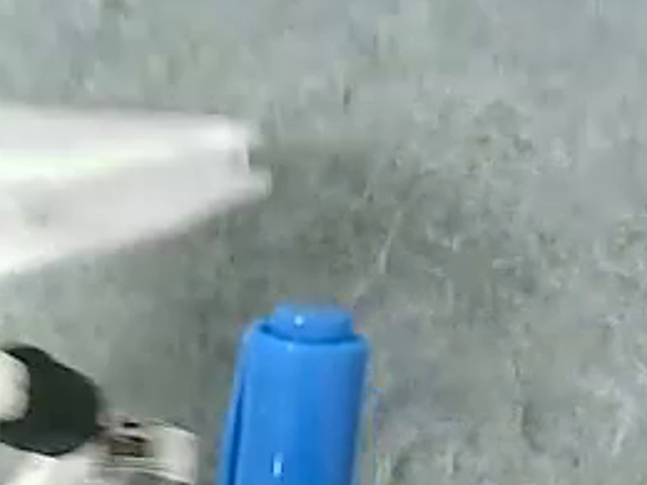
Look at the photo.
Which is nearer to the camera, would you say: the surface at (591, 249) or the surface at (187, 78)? The surface at (591, 249).
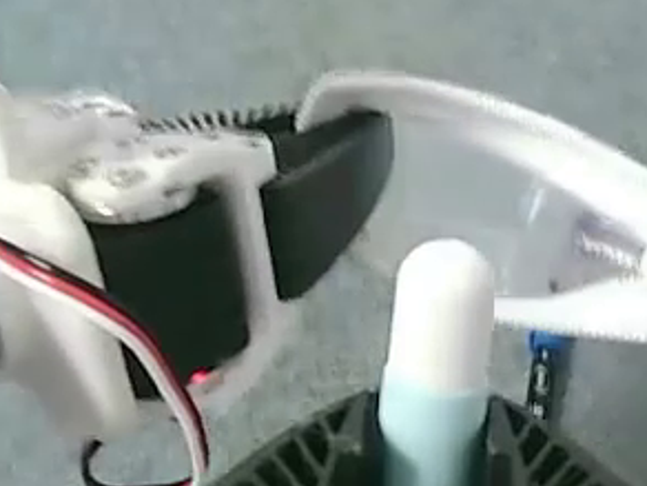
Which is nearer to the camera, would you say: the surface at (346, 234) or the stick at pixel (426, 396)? The stick at pixel (426, 396).
